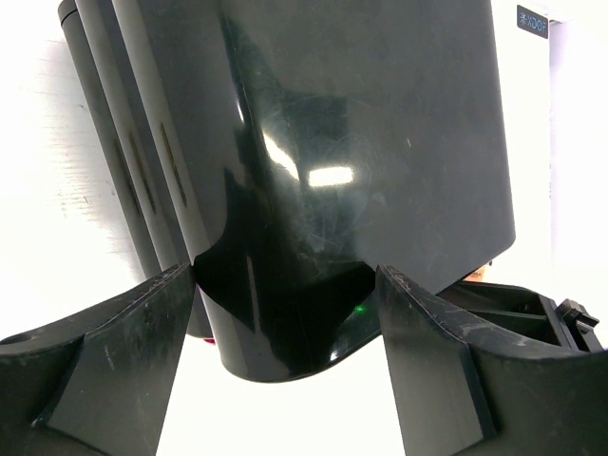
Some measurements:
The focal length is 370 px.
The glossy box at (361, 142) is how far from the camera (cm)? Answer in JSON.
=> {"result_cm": 14.8}
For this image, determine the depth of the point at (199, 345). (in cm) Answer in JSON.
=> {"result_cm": 30.4}
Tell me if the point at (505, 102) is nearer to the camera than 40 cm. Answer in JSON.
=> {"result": false}
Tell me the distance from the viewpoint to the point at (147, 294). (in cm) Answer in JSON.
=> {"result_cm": 10.8}
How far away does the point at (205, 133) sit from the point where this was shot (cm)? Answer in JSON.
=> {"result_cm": 12.4}
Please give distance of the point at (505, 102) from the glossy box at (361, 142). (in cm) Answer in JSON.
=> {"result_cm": 52.2}
